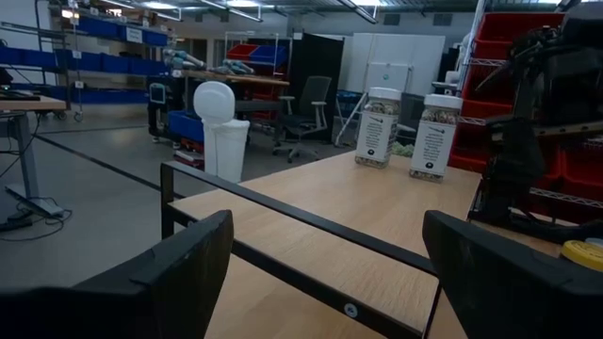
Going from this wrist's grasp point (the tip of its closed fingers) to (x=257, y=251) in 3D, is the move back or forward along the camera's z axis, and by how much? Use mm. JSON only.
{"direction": "forward", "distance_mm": 79}

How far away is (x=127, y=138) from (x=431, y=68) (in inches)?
165.69

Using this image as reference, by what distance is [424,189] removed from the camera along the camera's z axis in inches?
13.70

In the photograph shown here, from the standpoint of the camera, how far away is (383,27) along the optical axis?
15.136 ft

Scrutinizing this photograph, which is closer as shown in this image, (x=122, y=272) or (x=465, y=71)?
(x=122, y=272)

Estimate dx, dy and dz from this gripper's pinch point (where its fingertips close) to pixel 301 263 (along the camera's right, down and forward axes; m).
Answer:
(-0.011, 0.035, 0.071)

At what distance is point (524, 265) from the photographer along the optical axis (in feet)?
0.217

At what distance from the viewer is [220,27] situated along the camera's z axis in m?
5.036

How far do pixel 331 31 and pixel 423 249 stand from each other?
5142mm

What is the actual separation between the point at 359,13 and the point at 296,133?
94.95 inches

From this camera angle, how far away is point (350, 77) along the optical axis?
15.211ft

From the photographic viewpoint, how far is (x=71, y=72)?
4.103 metres

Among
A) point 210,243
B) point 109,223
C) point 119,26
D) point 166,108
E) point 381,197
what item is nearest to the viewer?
point 210,243

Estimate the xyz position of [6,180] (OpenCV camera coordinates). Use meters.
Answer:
(-2.269, 0.058, 2.301)

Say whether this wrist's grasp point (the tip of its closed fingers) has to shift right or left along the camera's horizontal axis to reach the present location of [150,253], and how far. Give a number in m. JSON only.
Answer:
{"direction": "left", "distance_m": 0.046}

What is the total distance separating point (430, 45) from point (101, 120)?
4982mm

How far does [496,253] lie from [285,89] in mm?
3779

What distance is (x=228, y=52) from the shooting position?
15.300ft

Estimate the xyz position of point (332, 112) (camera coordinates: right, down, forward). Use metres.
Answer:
(0.337, -0.722, 3.665)

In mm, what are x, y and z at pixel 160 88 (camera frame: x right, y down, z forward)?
(-1666, -984, 3524)

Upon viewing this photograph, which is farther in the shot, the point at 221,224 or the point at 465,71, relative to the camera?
the point at 465,71

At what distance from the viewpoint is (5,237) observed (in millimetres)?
1672

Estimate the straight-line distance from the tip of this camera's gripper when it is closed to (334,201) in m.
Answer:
0.179

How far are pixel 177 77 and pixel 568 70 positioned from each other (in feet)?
11.983

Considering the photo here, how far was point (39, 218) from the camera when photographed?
6.195ft

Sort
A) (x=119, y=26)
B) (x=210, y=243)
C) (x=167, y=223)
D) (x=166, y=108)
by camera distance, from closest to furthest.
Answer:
(x=210, y=243)
(x=167, y=223)
(x=166, y=108)
(x=119, y=26)

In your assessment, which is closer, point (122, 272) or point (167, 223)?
point (122, 272)
